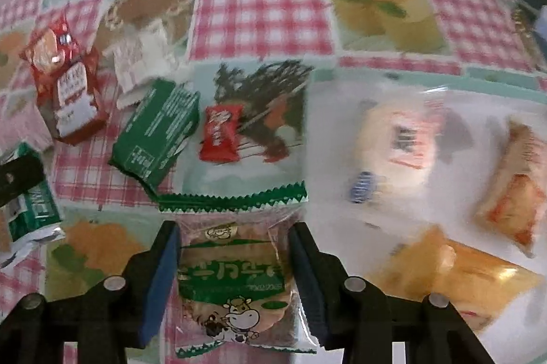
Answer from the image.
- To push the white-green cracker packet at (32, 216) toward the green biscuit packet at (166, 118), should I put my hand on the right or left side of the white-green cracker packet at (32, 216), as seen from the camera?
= left
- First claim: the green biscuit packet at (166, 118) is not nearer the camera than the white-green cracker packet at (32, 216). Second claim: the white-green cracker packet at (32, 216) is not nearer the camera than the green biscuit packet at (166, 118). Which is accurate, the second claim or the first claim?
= the first claim
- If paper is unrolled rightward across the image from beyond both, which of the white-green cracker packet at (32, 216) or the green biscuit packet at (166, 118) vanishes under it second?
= the green biscuit packet
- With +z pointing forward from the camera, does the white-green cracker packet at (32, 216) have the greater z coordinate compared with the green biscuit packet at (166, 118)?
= no
